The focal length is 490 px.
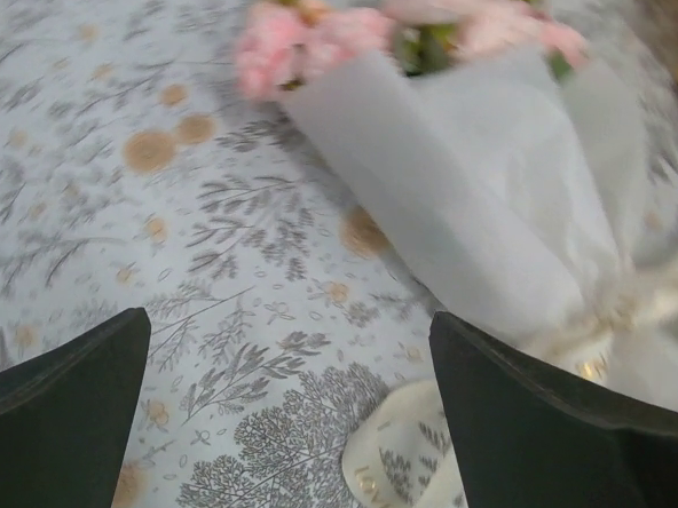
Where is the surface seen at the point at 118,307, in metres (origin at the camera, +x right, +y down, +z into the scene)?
(-0.155, 0.037, 0.333)

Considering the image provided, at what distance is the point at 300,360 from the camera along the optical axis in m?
0.33

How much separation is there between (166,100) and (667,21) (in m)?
0.45

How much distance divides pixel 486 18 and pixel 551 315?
0.19 meters

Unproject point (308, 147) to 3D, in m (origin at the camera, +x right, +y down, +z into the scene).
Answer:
(-0.025, -0.085, 0.390)

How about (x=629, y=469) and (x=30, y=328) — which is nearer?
(x=629, y=469)

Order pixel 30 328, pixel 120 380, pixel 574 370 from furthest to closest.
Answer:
pixel 30 328 > pixel 574 370 > pixel 120 380

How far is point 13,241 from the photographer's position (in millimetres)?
343

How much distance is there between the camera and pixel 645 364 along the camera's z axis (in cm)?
35.1

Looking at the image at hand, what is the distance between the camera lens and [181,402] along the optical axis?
0.31 meters

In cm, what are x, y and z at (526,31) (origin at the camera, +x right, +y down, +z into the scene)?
(11.8, -14.1, 32.2)

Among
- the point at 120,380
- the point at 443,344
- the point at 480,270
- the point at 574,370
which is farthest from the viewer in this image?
the point at 480,270

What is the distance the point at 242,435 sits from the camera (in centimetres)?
31.1

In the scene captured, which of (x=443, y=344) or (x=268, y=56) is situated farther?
(x=268, y=56)

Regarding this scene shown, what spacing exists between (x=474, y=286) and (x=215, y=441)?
188mm

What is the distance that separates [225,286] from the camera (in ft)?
1.13

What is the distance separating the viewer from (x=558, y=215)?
12.07 inches

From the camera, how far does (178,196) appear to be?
14.39 inches

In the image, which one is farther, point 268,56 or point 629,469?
point 268,56

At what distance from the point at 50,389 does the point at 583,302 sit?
283 mm

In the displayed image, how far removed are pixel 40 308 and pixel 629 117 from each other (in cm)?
42.2

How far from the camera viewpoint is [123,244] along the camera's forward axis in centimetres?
34.9

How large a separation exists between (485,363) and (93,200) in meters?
0.34
